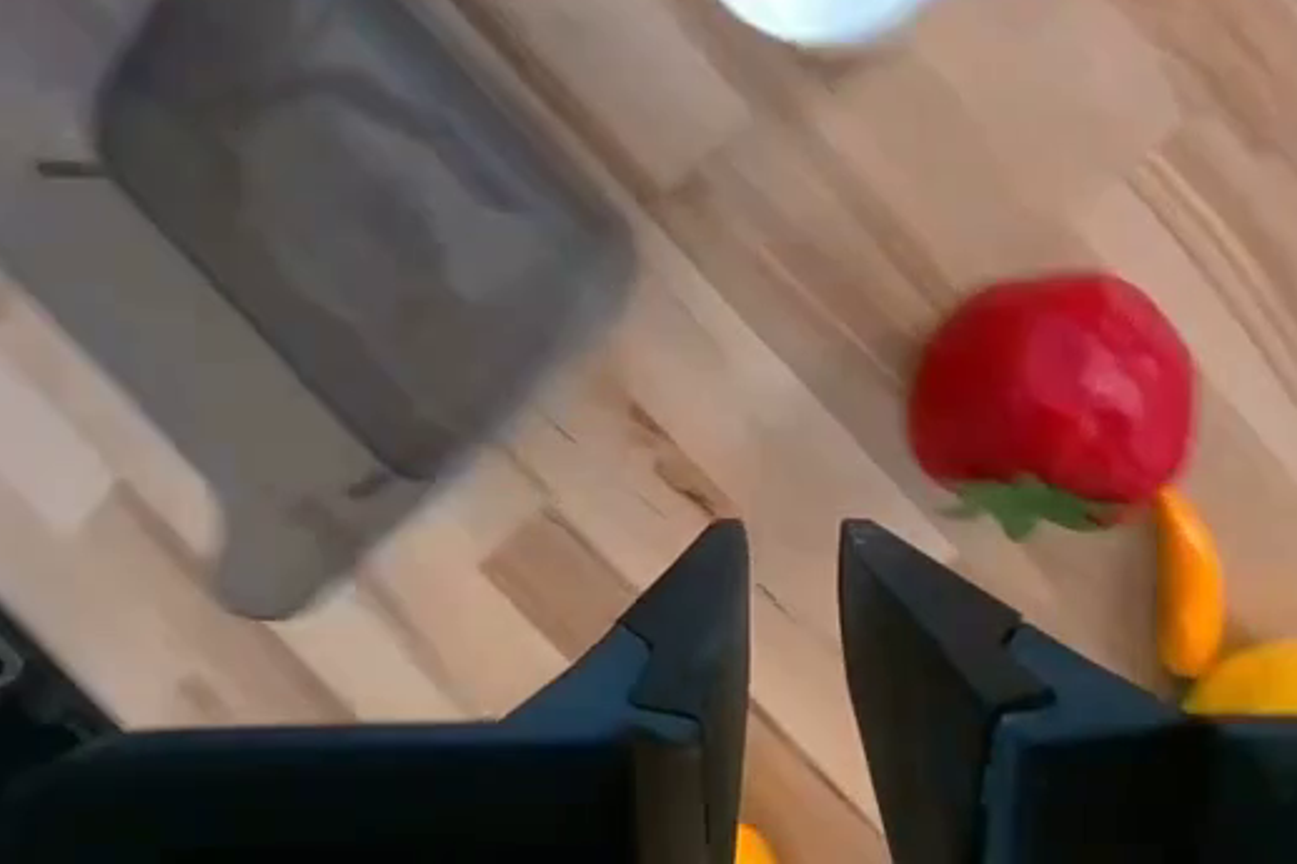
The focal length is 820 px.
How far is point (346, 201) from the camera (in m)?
0.265
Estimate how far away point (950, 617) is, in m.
0.076
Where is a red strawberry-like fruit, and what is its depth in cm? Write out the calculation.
Location: (1052, 391)
Edge pixels: (910, 422), (1193, 386)
Span in pixels = √((1193 - 910)² + (422 - 386)²) = 285 px
Real span ≈ 6.6 cm
Distance from the camera = focal length × real span / span in pixels = 820 × 6.6 / 285 = 19.0 cm
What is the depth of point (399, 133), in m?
0.257
